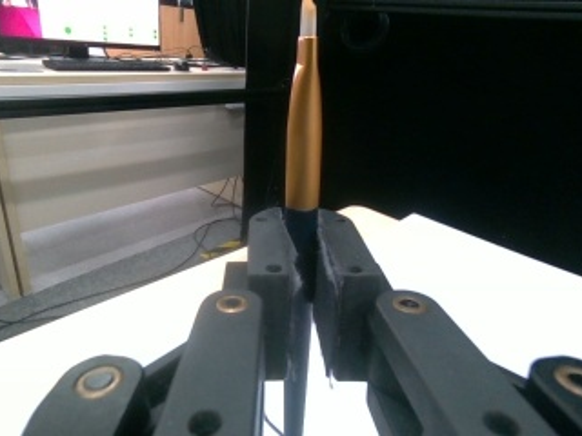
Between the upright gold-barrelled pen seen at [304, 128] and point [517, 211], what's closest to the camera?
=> It's the upright gold-barrelled pen seen at [304, 128].
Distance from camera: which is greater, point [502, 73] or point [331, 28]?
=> The farther one is point [331, 28].
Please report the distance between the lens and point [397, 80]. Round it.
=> Roughly 1.4 m.
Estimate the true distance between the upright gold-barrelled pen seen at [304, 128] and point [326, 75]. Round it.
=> About 1.5 m apart.
